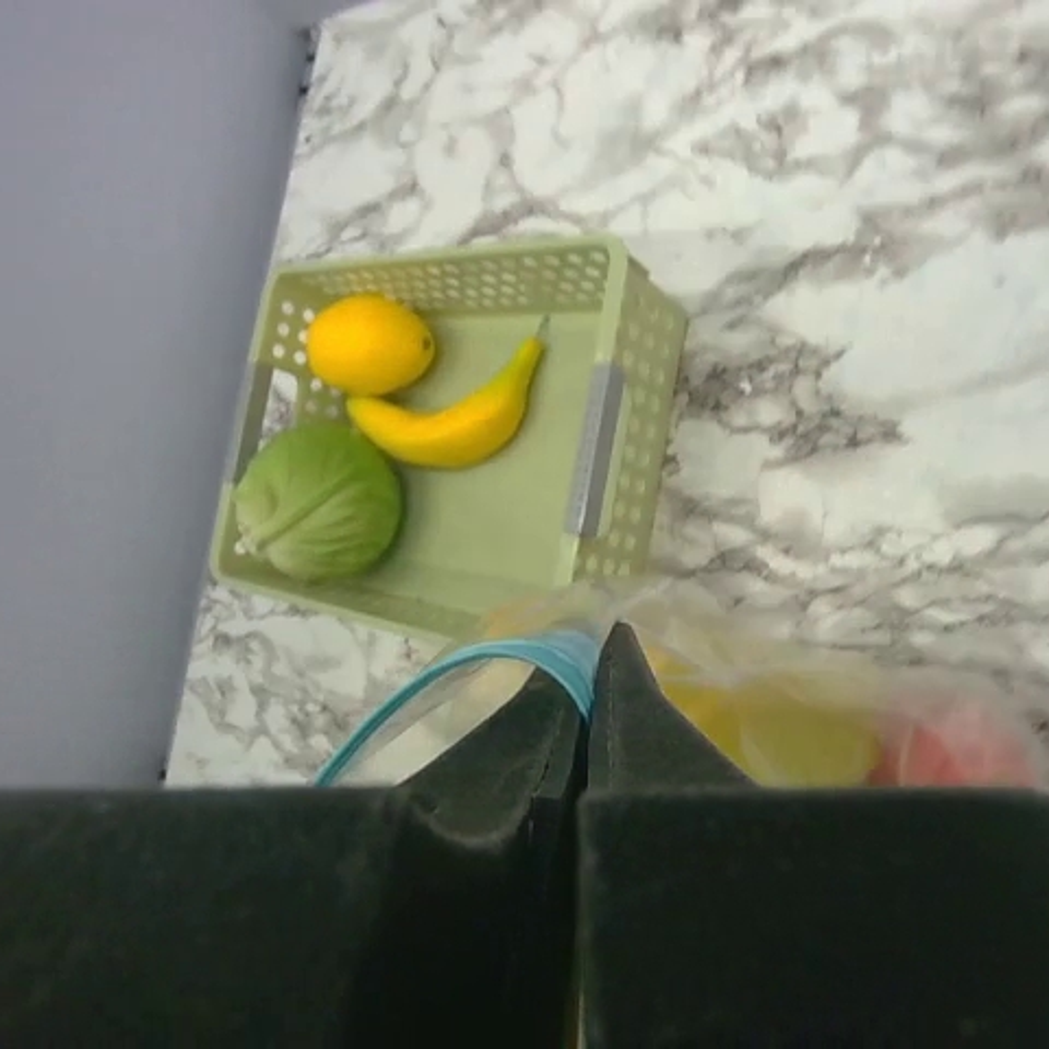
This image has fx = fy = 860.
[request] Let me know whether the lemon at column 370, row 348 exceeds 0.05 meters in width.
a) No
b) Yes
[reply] b)
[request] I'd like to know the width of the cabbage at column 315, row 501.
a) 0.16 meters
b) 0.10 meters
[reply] b)
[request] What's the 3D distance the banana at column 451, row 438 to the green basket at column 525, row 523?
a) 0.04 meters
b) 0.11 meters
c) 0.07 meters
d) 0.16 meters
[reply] c)
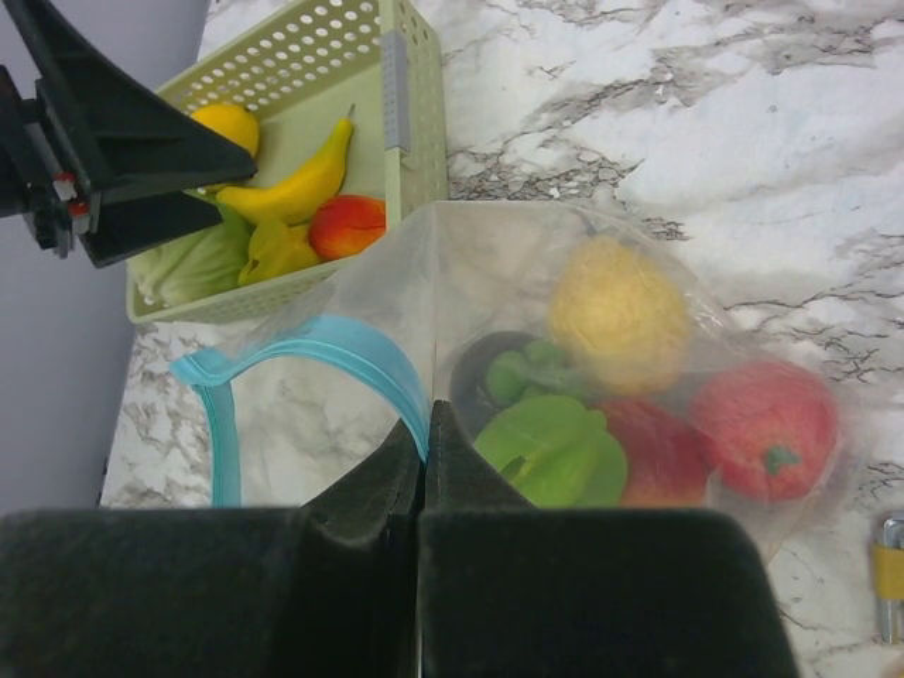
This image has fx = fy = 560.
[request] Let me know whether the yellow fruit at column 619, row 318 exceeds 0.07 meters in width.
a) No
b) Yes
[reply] b)
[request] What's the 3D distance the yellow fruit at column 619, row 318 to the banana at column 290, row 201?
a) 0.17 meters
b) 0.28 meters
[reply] b)
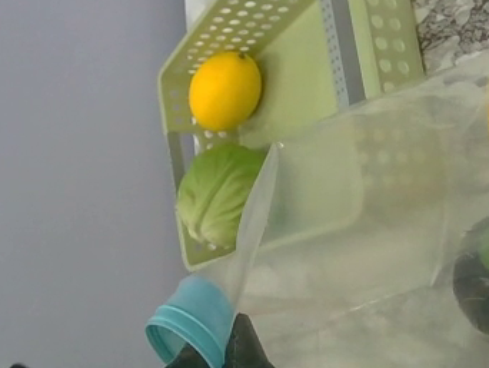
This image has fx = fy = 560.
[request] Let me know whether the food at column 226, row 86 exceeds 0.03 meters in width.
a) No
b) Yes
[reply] b)
